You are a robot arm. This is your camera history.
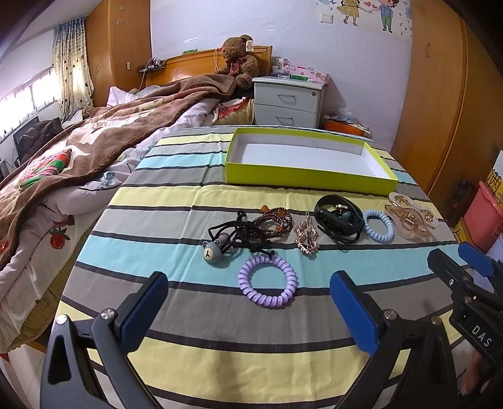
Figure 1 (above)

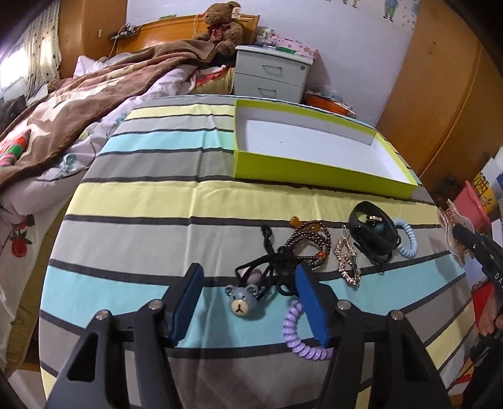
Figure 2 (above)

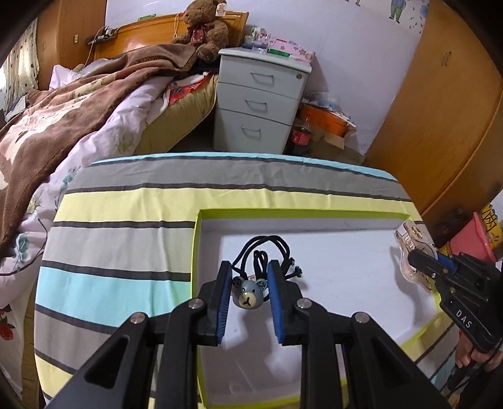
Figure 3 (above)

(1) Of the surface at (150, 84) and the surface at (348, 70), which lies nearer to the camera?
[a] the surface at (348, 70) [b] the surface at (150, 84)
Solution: b
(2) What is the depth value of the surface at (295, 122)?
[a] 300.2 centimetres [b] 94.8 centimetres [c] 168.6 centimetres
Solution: b
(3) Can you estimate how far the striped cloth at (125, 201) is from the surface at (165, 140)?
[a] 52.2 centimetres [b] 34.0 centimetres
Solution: a
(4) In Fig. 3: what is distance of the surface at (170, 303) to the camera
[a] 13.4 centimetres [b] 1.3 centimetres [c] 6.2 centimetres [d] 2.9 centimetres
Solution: a
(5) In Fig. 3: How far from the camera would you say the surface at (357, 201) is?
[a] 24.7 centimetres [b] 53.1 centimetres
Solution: a
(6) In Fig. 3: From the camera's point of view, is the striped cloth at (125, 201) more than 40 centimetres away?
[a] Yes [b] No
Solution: b
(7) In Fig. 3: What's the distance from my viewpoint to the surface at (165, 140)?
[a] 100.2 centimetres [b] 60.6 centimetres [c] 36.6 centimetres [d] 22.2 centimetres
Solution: b
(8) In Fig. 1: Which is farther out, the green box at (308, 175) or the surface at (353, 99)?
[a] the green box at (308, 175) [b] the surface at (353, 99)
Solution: b
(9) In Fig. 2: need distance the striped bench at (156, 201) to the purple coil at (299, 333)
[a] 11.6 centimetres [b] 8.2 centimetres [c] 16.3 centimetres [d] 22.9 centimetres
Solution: c
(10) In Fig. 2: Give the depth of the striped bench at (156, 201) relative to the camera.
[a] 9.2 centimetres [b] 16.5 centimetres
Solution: b
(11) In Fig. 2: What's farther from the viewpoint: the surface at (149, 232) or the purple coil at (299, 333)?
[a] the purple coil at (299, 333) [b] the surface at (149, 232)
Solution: b
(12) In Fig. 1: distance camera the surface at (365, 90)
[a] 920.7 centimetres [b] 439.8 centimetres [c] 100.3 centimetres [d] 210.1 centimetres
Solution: c
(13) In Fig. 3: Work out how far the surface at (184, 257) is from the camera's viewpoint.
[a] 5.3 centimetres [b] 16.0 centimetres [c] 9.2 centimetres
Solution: b
